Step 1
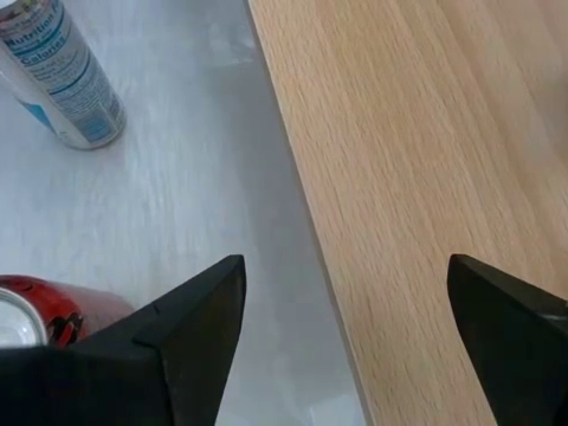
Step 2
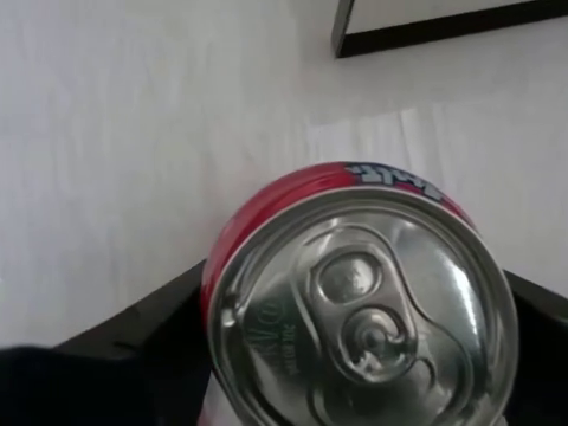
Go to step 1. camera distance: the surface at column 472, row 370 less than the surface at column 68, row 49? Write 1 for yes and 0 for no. 1
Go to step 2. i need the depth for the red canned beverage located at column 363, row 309 Depth: 71 mm.
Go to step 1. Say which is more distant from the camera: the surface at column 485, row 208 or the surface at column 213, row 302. My answer is the surface at column 485, row 208.
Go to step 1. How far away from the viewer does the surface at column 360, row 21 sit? It's about 177 mm away.
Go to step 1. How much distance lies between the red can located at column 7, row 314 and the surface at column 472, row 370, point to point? Around 181 mm, point to point.
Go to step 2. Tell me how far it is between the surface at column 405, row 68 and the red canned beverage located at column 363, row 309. Estimated: 149 mm.
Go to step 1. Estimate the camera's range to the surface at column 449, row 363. I'd estimate 143 mm.
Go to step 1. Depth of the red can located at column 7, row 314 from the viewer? Depth: 154 mm.
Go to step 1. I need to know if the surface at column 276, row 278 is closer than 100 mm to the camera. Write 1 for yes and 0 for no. 0
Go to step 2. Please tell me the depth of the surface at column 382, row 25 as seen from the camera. 182 mm or so.
